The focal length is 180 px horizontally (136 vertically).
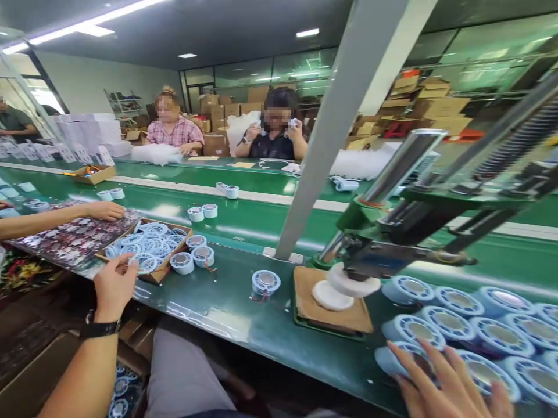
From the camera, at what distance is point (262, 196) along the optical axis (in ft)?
2.813

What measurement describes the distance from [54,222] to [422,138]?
2.740 ft

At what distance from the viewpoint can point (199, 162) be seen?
121.6 cm

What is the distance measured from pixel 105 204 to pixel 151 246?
319 millimetres

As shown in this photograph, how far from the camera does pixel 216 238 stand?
0.554 m

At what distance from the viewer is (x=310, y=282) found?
44.2 centimetres

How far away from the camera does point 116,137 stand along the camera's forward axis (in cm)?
122.2

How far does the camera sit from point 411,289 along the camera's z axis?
18.68 inches

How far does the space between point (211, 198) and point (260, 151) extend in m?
0.677

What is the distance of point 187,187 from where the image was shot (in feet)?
2.573

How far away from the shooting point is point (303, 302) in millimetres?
400

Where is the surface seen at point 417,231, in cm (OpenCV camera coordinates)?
(13.2, 3.1, 25.3)

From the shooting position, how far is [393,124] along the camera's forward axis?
446.2 centimetres

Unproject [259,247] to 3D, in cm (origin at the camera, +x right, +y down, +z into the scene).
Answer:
(-5.8, 15.0, 55.6)

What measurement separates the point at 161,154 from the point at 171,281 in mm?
1197

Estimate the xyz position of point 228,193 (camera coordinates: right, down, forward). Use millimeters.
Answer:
(-209, -89, 769)

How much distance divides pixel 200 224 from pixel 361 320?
1.759ft
